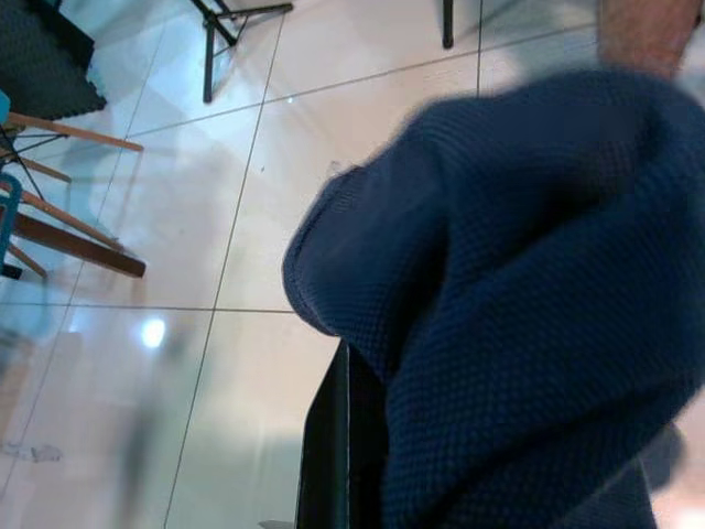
**Question:** depth of the point at (346, 312)
Round it.
**Answer:** 7 centimetres.

**Question:** Tell me how far into the scene the point at (239, 429) sits, measured from the camera. Round it.
**Answer:** 88 centimetres.

**Question:** depth from camera for the point at (255, 186)
Round it.
**Answer:** 109 centimetres.

**Question:** What's the depth to the point at (29, 445)? Round it.
**Answer:** 113 centimetres.

**Question:** distance camera the point at (177, 314)
Round it.
**Answer:** 106 centimetres.

